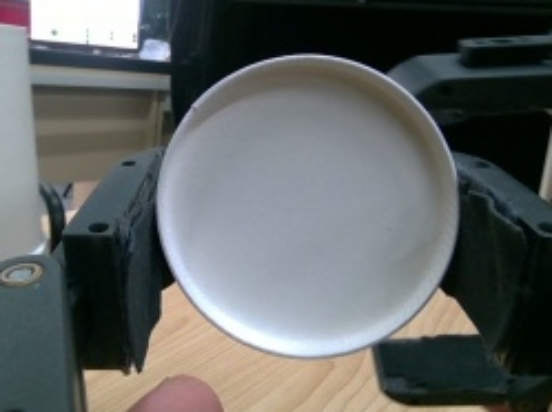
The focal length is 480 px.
the white paper cup at 307,207 span across:
5.8 cm.
the white paper cup at 307,207 depth:
9.7 cm.
